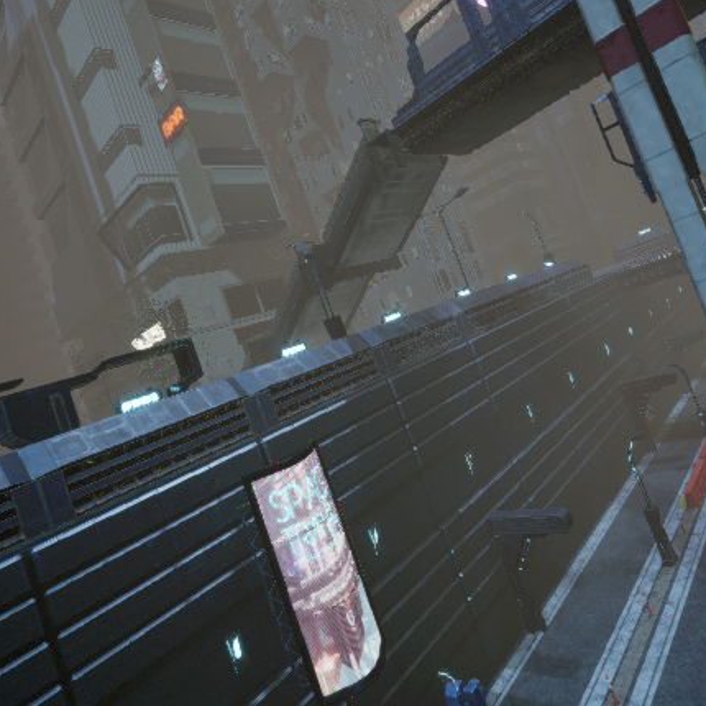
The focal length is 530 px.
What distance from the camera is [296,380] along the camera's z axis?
1883 cm

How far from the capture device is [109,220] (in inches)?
1675

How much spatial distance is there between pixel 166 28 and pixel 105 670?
40803 millimetres

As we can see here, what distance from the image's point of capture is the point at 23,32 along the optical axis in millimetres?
44687

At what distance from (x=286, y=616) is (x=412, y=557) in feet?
16.9

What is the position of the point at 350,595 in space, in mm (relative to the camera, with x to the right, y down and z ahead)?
(76, 7531, 17990)

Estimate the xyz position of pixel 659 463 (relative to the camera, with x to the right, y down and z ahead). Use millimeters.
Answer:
(19432, 6870, 32312)

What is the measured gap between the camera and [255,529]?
53.1ft

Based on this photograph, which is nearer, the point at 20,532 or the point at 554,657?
the point at 20,532

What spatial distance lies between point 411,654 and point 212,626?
7.21 m

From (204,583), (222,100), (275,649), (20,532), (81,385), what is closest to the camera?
(20,532)

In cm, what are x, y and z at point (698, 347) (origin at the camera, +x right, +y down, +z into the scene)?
(3510, -65, 4989)

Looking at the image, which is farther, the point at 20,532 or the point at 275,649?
the point at 275,649

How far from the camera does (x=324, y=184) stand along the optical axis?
182ft

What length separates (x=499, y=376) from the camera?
2578 cm

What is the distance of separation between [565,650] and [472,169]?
2470 inches

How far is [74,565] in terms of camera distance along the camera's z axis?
525 inches

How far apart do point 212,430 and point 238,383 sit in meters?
1.97

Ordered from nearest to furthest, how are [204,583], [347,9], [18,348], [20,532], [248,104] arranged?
[20,532], [204,583], [248,104], [347,9], [18,348]

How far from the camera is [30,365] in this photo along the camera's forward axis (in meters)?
82.5

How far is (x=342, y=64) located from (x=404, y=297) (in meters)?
23.1

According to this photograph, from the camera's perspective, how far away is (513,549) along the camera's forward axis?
22.1 metres

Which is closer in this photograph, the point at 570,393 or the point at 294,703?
the point at 294,703
